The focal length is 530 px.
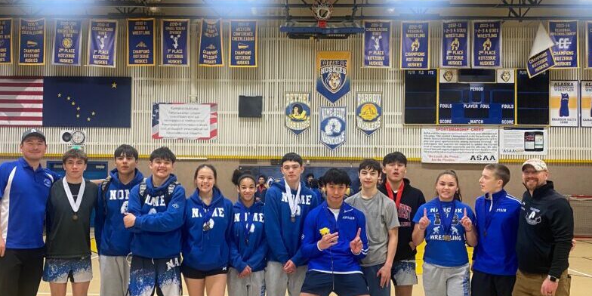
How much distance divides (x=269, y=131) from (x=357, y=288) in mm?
14610

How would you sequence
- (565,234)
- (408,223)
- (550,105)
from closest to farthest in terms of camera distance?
(565,234)
(408,223)
(550,105)

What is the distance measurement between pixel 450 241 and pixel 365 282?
0.92 m

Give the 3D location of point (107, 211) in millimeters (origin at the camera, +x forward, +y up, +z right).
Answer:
(5040, -603, -1803)

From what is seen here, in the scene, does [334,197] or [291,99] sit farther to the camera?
[291,99]

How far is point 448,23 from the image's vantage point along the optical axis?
17.2 meters

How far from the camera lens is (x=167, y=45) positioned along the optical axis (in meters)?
17.5

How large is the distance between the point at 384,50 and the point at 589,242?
886 cm

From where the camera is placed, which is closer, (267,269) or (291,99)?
(267,269)

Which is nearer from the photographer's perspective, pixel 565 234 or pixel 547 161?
pixel 565 234

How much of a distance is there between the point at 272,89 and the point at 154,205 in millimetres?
14466

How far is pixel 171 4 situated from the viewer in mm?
16660

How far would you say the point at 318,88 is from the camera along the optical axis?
1877cm

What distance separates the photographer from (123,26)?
19.0 metres

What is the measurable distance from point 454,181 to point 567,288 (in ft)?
4.10

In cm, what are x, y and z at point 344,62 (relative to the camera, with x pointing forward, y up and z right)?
(1879, 303, 172)

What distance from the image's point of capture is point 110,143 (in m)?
18.6

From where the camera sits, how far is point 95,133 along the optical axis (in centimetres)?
1859

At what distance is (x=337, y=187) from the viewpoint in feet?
14.6

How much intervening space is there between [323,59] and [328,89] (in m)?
1.11

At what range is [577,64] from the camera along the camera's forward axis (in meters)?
16.6

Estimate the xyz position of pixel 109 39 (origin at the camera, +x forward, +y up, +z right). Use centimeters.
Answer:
(1723, 355, -612)

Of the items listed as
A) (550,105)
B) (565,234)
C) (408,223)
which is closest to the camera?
(565,234)
